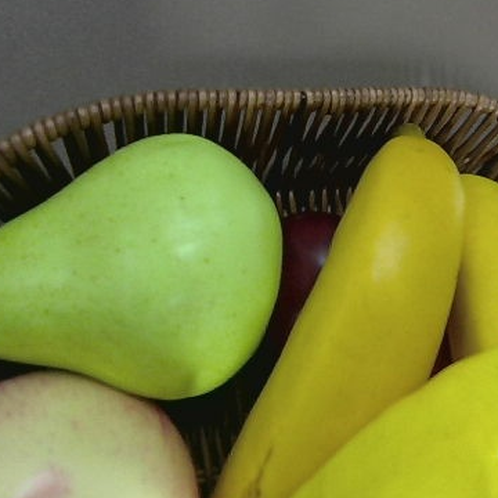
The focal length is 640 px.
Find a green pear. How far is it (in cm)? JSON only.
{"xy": [134, 281], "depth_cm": 16.1}
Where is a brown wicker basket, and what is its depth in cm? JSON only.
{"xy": [306, 143], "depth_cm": 23.4}
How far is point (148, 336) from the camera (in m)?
0.16
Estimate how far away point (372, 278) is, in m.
0.17
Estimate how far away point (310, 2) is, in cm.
26.4
